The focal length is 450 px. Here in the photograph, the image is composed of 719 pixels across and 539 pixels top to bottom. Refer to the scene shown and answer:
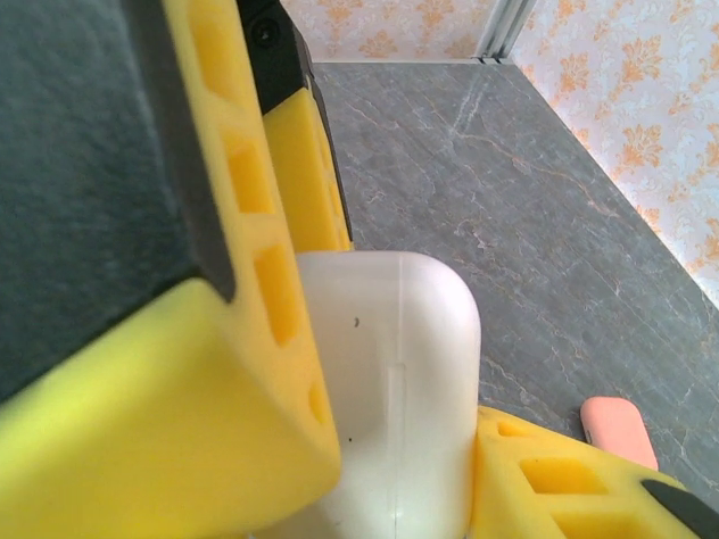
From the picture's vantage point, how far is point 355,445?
73 mm

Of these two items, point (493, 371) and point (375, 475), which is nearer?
point (375, 475)

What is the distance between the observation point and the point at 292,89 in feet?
0.332

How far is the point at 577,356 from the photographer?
14.45 inches

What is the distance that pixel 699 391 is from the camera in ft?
1.218

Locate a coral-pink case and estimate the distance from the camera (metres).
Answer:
(619, 432), 0.312 metres

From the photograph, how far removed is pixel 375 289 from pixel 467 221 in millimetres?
377

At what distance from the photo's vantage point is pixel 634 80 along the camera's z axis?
505 millimetres

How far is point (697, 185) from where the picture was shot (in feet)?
1.502

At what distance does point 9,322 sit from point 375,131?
1.549 feet

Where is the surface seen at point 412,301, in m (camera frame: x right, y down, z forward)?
(0.009, 0.005, 0.072)

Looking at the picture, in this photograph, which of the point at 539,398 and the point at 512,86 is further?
the point at 512,86

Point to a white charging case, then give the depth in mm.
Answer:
[393,383], 72 mm

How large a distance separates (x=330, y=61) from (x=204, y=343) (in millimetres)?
572

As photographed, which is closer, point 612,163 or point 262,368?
point 262,368

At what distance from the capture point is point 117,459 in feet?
0.148

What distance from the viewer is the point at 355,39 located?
0.621 metres

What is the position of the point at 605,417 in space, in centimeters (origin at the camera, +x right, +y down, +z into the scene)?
(17.7, 10.7, 31.8)

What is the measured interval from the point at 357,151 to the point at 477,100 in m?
0.207
